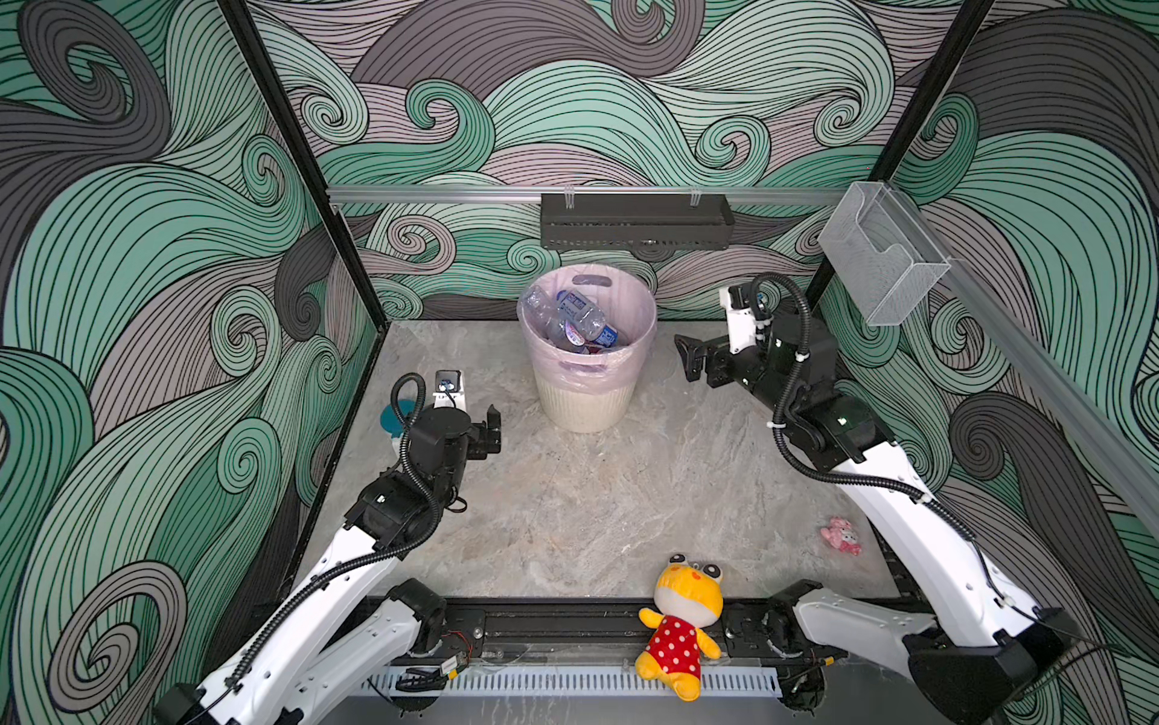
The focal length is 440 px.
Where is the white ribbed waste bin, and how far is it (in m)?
(568, 408), 0.926 m
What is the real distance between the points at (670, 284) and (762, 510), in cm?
60.1
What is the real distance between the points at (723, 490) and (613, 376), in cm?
36.6
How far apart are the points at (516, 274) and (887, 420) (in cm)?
92.3
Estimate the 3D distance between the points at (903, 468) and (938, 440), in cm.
50.0
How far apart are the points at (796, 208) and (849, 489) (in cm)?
76.2
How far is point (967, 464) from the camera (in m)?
0.757
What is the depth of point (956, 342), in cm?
77.2
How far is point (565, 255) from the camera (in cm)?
111.4
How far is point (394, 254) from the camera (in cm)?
111.1
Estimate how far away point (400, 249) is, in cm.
110.0
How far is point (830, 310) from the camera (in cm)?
112.9
